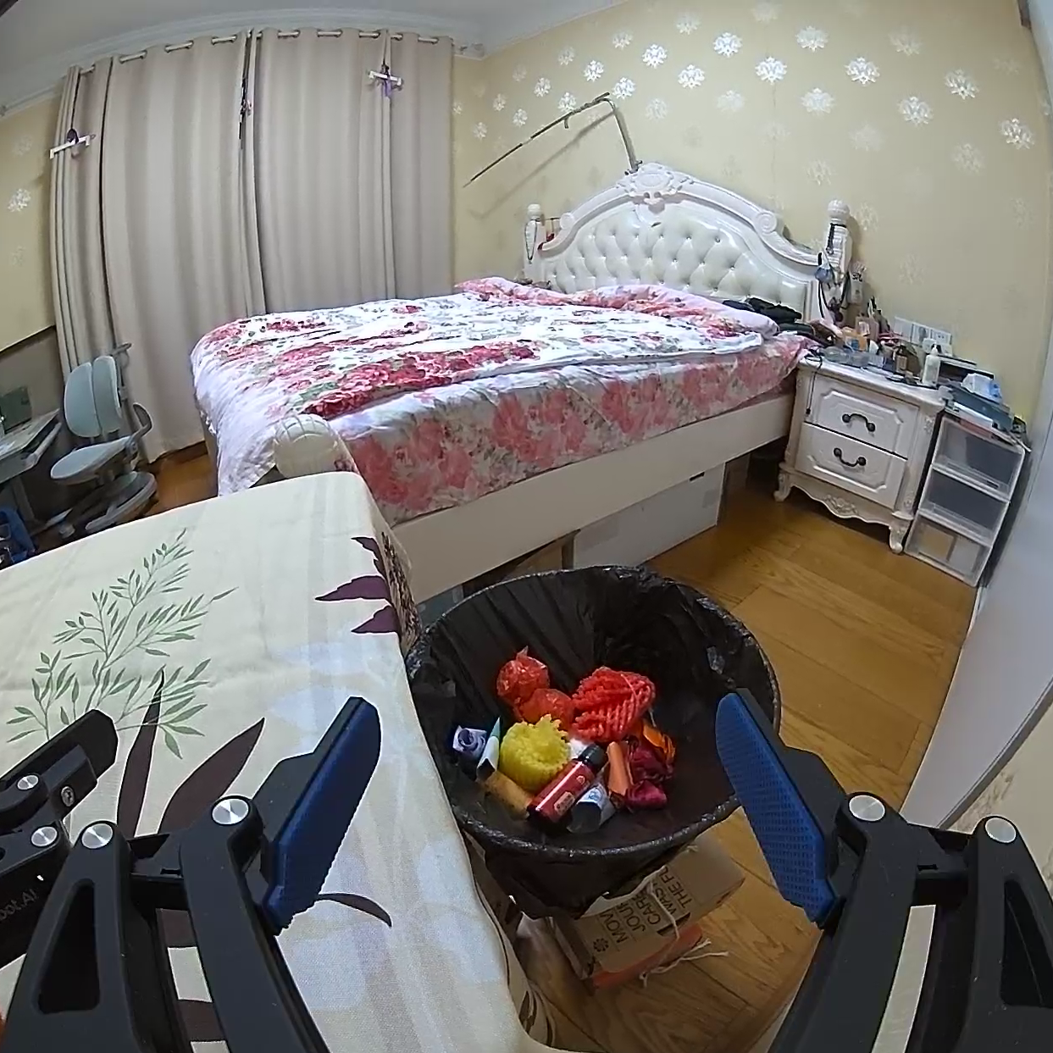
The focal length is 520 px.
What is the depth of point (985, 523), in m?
1.27
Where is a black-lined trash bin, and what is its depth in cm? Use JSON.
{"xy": [447, 644], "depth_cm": 40.3}
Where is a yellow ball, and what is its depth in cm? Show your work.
Pixel: (534, 752)
Edges: (509, 728), (556, 774)
Apparent size = sqrt((556 - 509)**2 + (774 - 728)**2) = 66 px
True size ~ 4.8 cm
Distance = focal length * true size / apparent size = 520 * 4.8 / 66 = 37.8 cm
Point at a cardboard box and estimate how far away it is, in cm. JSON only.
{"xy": [651, 920], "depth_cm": 42.6}
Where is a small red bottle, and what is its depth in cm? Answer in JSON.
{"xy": [568, 784], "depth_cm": 34.5}
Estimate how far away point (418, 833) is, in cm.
19.6
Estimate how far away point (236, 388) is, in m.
0.96
